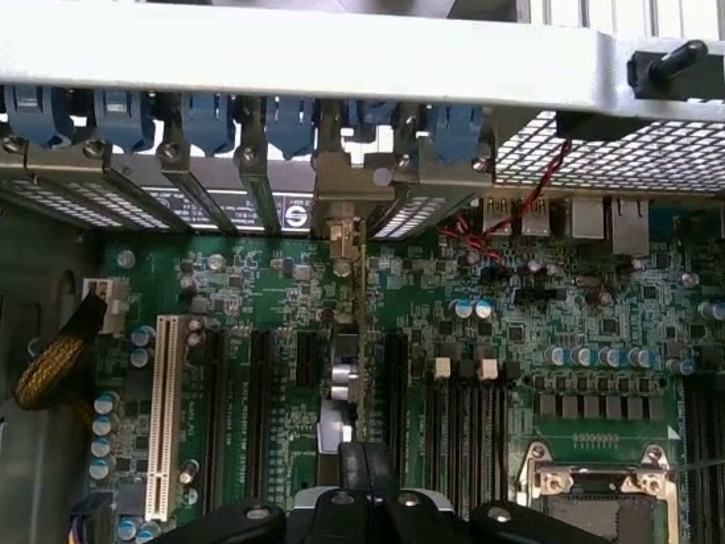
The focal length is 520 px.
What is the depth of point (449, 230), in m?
0.244
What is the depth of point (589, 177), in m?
0.201
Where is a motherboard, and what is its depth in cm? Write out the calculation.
Position in the image: (524, 378)
Edges: (96, 375), (689, 389)
Size in pixels = √((689 - 96)² + (389 - 375)²) = 593 px
Actual size ≈ 27.7 cm
Depth = focal length · actual size / size in pixels = 520 · 27.7 / 593 = 24.3 cm
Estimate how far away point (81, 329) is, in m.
0.179
